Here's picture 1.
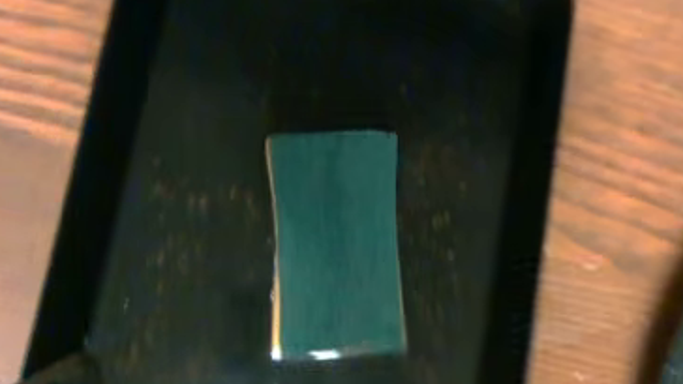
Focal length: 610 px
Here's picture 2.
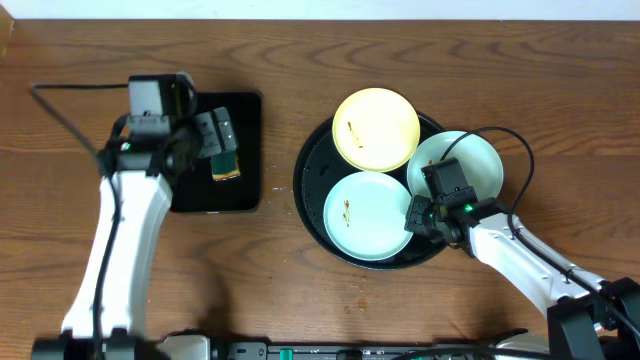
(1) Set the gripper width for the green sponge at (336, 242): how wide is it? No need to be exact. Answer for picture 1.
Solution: 0.05 meters, roughly.
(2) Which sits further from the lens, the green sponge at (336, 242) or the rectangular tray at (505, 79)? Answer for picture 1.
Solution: My answer is the rectangular tray.
